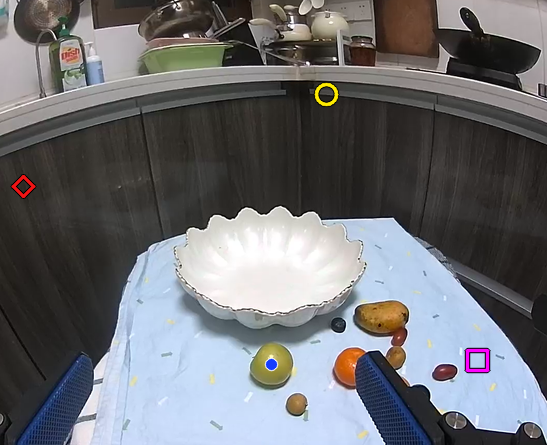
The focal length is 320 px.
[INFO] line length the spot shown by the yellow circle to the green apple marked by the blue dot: 0.667 m.
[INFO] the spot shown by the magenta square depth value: 0.332 m.
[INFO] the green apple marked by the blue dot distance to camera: 0.310 m.
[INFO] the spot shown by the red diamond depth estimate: 0.433 m.
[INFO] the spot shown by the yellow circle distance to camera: 0.757 m.
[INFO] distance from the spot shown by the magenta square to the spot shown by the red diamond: 0.763 m.
